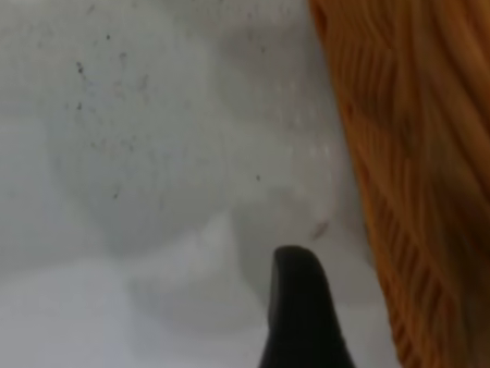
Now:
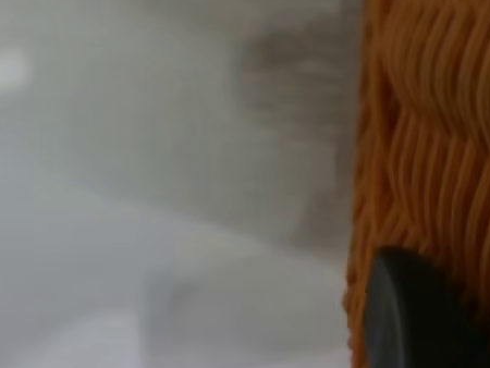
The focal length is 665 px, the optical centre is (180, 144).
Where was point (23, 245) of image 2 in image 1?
[194, 148]
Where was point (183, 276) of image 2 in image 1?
[319, 215]
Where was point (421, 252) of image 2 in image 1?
on the gripper
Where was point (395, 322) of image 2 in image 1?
on the gripper
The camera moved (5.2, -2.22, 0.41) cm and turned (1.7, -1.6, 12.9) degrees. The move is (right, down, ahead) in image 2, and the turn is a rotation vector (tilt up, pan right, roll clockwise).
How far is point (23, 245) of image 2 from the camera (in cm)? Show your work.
In image 1: (194, 148)
Lens distortion: small
Without the rotation = (194, 148) rotated by (-1.7, 1.6, -12.9) degrees = (215, 162)
Parallax in x = 215 - 23 = 192 px
Pixels from centre = 215 - 180 = 35 px
Depth = (focal length * move right - pixels from centre * move ahead) / parallax = (665 * 5.2 - 35 * 0.41) / 192 = (3458 - 14.35) / 192 = 3443.65 / 192 = 17.9 cm
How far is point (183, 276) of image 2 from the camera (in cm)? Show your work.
In image 1: (319, 215)
Lens distortion: small
Without the rotation = (319, 215) rotated by (-1.7, 1.6, -12.9) degrees = (354, 200)
Parallax in x = 354 - 183 = 171 px
Pixels from centre = 354 - 180 = 174 px
Depth = (focal length * move right - pixels from centre * move ahead) / parallax = (665 * 5.2 - 174 * 0.41) / 171 = (3458 - 71.34) / 171 = 3386.66 / 171 = 19.8 cm
